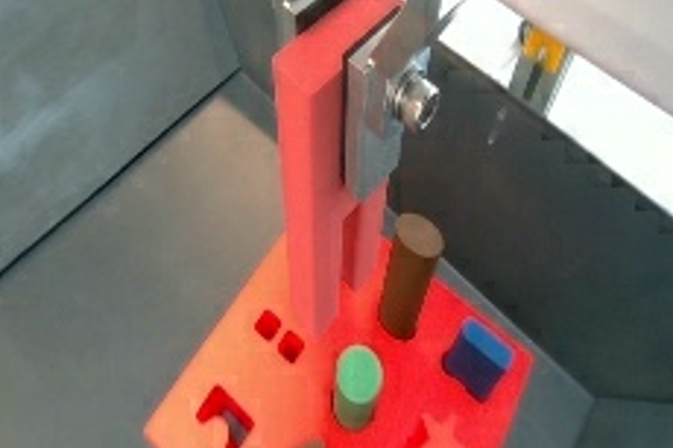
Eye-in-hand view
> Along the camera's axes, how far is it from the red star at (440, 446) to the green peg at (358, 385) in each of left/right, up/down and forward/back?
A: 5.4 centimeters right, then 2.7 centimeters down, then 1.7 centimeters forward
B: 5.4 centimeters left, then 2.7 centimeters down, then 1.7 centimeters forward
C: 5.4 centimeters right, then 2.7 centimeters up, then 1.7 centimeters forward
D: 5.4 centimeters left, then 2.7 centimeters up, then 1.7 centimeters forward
D
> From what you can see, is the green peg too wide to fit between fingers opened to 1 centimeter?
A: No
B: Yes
B
